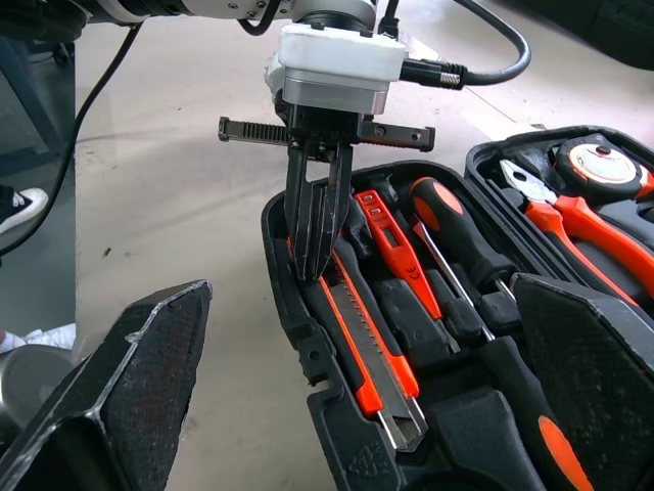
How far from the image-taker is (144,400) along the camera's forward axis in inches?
2.60

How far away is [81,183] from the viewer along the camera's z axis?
0.318m

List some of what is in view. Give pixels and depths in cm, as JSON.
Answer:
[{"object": "orange-black-handled screwdriver", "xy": [460, 246], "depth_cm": 23.7}, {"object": "orange-and-black utility knife", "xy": [363, 344], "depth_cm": 19.7}]

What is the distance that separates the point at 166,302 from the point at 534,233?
0.222 m

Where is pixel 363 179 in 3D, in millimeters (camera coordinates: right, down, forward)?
(27, -45, 273)

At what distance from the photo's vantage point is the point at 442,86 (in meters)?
0.192

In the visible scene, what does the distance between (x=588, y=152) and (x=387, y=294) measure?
193 mm

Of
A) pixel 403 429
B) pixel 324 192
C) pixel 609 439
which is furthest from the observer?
pixel 324 192

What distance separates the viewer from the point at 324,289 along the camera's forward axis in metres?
0.216

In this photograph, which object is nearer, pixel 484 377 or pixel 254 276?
pixel 484 377

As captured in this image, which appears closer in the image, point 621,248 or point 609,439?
point 609,439

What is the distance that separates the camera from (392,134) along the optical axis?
0.717ft

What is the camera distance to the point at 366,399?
0.179m

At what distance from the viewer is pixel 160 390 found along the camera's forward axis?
0.236 ft

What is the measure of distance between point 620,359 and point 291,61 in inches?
5.19

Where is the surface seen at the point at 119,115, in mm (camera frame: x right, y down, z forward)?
(-196, -126, 383)

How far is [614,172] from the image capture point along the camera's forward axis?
272mm

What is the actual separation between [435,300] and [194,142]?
247 millimetres
